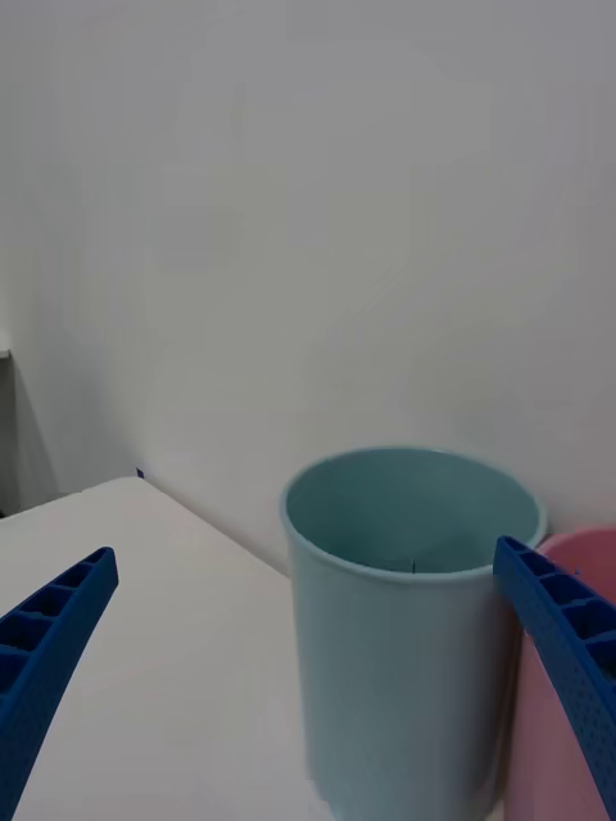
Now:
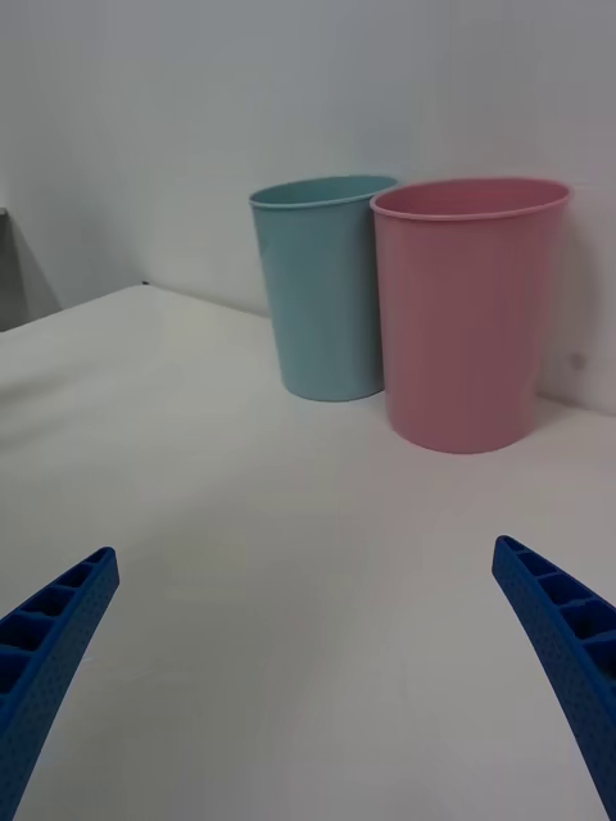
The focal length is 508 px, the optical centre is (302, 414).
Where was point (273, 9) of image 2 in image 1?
[342, 220]
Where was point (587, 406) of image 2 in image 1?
out of view
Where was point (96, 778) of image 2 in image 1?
out of view
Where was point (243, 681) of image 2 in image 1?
out of view
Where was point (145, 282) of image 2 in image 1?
[140, 474]
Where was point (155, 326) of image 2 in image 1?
[135, 566]
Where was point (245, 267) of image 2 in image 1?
[265, 504]
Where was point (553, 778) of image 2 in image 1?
out of view
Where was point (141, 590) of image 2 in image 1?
out of view
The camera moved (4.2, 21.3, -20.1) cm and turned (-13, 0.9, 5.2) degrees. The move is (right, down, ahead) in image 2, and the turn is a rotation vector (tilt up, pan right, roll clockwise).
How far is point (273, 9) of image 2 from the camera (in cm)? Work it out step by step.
In image 1: (342, 220)
Lens distortion: too large to triangulate
Depth ~ 57.5 cm
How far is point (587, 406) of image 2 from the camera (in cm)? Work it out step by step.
In image 1: out of view, so can't triangulate
Depth ~ 52.5 cm
